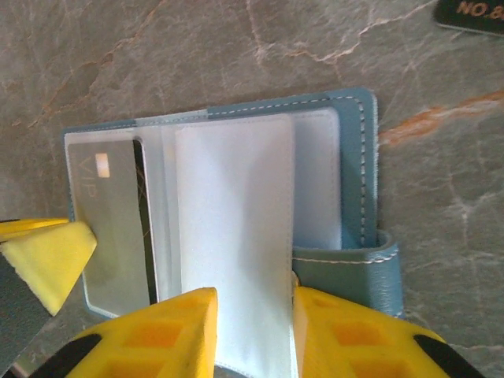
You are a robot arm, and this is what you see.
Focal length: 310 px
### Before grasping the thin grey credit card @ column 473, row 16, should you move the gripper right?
Yes

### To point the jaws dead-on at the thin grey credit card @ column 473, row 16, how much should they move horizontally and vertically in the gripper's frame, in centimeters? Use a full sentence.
The sideways and vertical offset from the gripper's axis to the thin grey credit card @ column 473, row 16 is 5.3 centimeters right and 7.7 centimeters up.

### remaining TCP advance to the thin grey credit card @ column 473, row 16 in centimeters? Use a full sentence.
In the gripper's forward direction, the gap from the tips to the thin grey credit card @ column 473, row 16 measures 1.7 centimeters.

